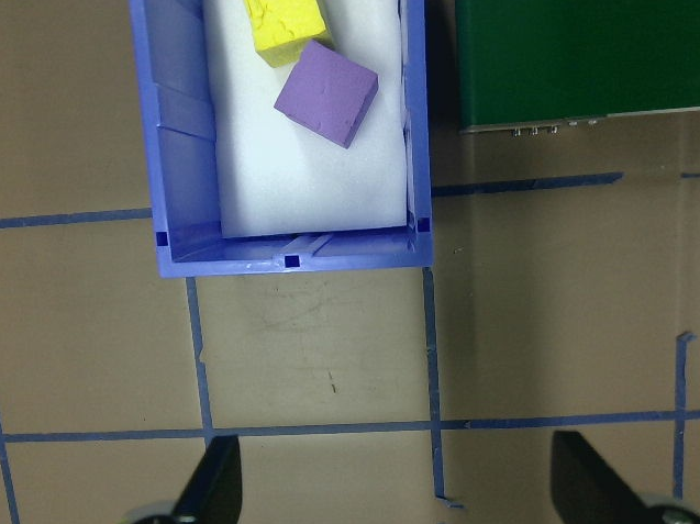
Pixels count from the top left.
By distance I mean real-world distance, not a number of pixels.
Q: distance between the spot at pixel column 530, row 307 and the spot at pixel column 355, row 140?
23.0 cm

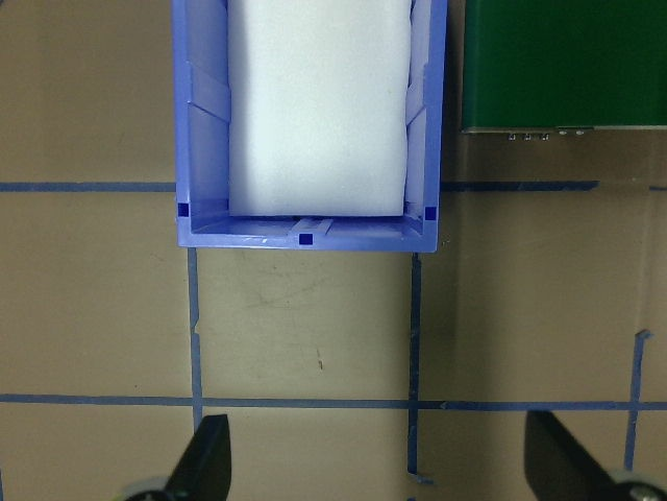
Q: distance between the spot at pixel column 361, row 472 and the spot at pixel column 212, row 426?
46.0 cm

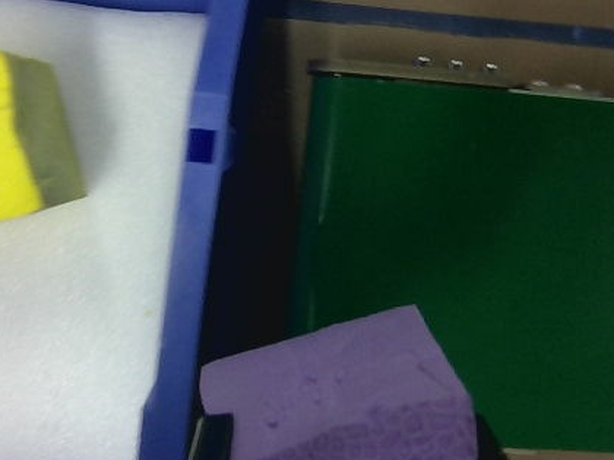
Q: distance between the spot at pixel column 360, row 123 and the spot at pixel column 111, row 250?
11.9 cm

